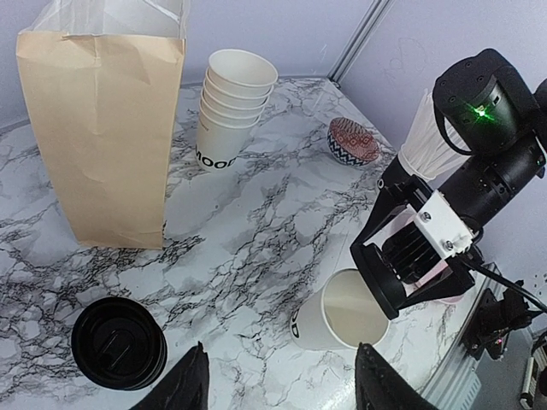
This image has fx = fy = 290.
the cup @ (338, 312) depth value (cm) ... 32.2
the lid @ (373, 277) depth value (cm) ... 23.8
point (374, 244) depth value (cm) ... 27.0
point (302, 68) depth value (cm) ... 73.4
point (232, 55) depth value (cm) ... 33.8
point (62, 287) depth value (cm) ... 26.8
